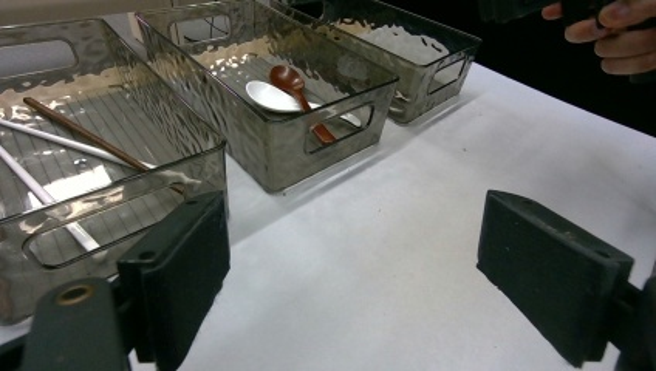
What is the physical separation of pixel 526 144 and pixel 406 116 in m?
0.156

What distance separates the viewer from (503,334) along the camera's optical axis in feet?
0.748

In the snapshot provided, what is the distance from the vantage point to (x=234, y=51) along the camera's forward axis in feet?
1.536

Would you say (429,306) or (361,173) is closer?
(429,306)

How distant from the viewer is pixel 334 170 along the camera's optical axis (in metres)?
0.330

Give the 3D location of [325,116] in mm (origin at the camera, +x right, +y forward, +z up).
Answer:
(-2, 278, 57)

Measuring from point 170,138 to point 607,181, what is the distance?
46.6 centimetres

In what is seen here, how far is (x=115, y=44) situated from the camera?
337mm

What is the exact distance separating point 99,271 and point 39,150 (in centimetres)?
16.5

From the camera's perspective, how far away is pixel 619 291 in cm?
6.2

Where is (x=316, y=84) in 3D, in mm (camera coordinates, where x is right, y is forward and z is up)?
(-14, 419, 127)

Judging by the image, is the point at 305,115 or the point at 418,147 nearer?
the point at 305,115

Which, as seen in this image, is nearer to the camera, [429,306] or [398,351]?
[398,351]

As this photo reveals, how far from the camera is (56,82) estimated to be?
35.0 centimetres

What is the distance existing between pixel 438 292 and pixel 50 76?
427 millimetres

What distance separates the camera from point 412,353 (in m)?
0.212

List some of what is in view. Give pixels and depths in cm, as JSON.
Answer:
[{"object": "brown chopstick", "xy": [85, 132], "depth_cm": 30.7}]

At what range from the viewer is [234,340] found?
204mm
